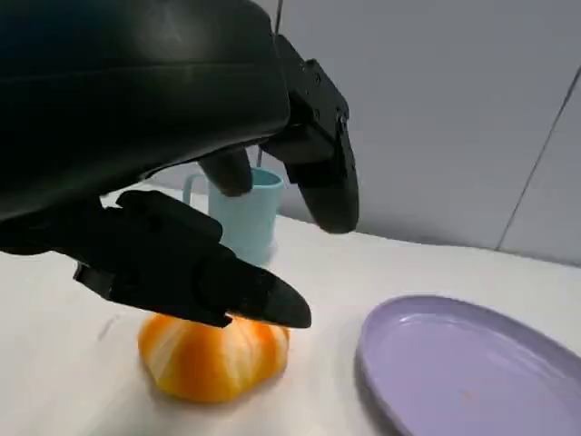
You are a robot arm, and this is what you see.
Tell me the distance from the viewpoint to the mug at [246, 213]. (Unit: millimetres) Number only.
333
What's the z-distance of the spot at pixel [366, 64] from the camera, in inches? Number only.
16.9
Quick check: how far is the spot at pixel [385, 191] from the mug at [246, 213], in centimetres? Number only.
24.3
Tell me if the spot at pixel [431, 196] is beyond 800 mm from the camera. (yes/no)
no
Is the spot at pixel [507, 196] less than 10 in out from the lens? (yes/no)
no
